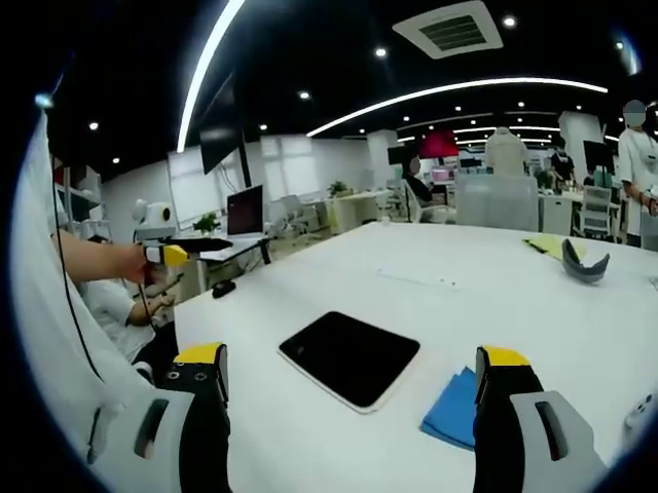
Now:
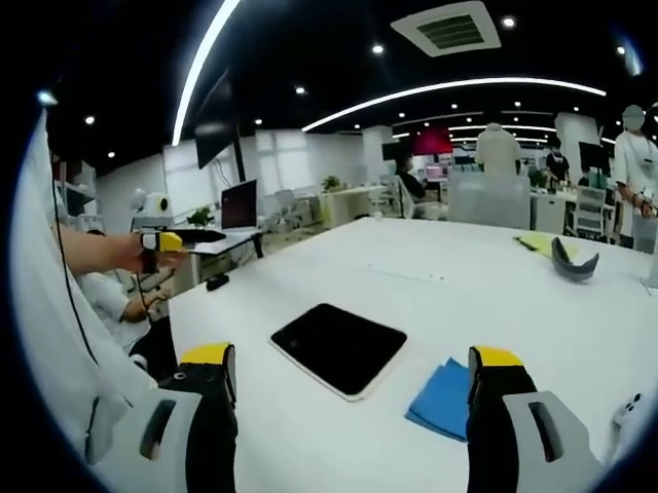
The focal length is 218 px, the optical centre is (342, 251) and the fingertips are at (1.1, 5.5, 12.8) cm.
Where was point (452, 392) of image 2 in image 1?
[465, 402]
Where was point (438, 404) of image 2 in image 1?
[452, 414]
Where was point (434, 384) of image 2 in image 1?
[449, 394]
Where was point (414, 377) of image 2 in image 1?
[427, 387]
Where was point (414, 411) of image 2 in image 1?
[429, 423]
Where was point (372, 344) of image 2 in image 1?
[384, 354]
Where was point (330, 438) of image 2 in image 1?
[341, 451]
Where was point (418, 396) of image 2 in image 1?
[433, 408]
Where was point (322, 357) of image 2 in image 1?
[332, 368]
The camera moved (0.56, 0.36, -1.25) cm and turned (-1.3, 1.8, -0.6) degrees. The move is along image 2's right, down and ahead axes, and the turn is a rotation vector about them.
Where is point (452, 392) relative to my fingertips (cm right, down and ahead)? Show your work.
In image 1: (465, 402)
Lens distortion: too large to triangulate
Estimated depth ≈ 20.9 cm
Right of the camera ≈ 14.2 cm
Down from the camera ≈ 18.2 cm
From the fingertips = (right, down, depth) − fingertips = (14.2, 18.2, 20.9) − (1.1, 5.5, 12.8) = (13.1, 12.7, 8.1) cm
Is that point where the fingertips would close? no
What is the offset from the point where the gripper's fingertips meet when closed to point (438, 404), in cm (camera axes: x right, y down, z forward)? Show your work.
In image 1: (452, 414)
Lens distortion: too large to triangulate
Estimated depth ≈ 20.0 cm
Right of the camera ≈ 11.9 cm
Down from the camera ≈ 18.9 cm
From the fingertips = (right, down, depth) − fingertips = (11.9, 18.9, 20.0) − (1.1, 5.5, 12.8) = (10.8, 13.4, 7.2) cm
Is that point where the fingertips would close? no
